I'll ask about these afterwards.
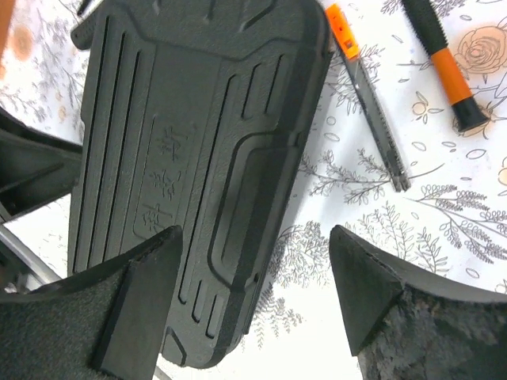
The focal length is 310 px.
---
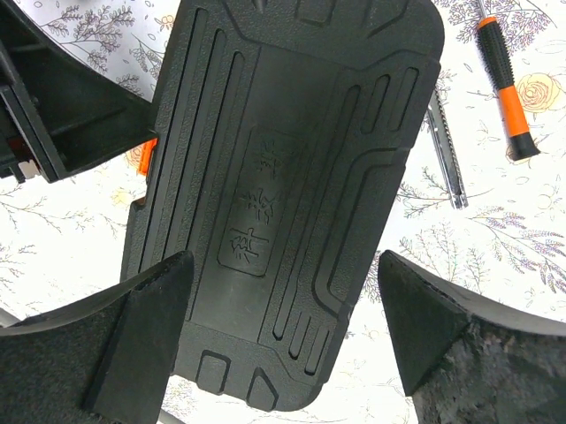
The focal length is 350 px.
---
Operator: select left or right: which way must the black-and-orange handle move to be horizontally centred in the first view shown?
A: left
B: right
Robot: A
